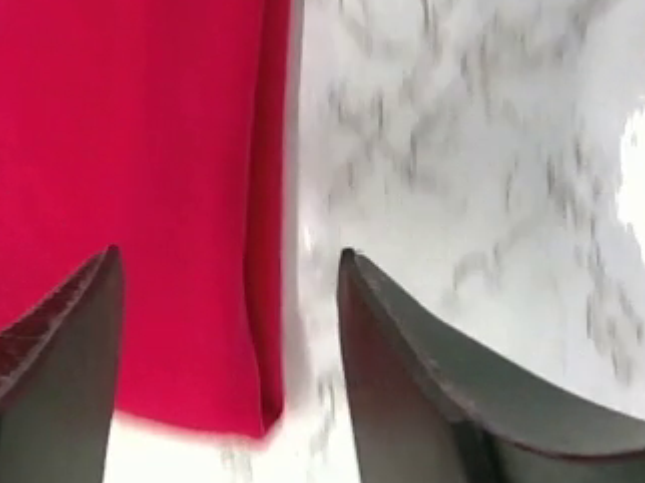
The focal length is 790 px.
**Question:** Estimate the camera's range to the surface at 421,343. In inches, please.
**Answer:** 4.0

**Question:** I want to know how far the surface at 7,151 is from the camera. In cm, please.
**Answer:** 19.3

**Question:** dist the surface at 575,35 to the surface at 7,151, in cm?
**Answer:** 13.8

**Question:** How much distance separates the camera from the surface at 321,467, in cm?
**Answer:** 21.6

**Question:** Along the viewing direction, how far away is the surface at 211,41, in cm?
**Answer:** 17.4

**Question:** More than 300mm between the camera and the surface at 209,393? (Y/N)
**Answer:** N

